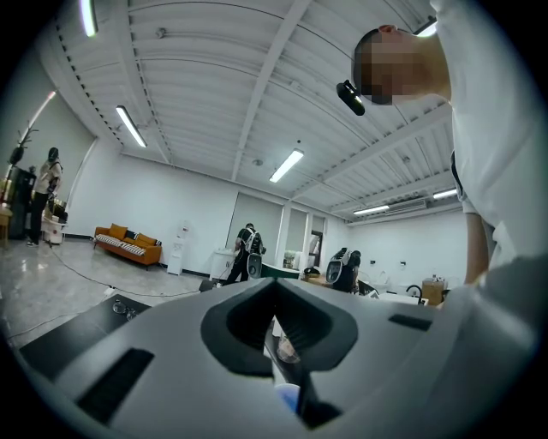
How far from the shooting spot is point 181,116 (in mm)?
1635

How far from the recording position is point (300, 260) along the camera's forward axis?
4.219m

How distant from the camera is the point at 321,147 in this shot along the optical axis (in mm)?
2078

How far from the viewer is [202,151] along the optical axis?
263.2 cm

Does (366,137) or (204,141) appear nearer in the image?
(366,137)

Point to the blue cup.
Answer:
[288, 397]

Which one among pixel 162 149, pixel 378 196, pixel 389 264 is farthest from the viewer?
pixel 389 264

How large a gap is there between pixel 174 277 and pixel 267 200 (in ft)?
10.925

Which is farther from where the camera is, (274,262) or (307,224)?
(307,224)

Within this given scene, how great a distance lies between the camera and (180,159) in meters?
2.968

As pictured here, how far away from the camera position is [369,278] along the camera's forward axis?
3800 millimetres

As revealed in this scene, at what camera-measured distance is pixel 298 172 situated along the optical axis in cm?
283.3

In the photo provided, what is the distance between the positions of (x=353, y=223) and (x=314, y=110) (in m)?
4.266

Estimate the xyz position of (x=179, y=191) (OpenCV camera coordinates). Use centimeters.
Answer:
(-261.8, -72.3, 307.6)

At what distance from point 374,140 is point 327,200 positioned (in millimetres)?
2616

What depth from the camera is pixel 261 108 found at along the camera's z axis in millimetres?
1530

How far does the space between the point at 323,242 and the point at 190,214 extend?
4384 millimetres

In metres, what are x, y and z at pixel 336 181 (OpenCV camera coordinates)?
(1.594, -0.924, 3.024)
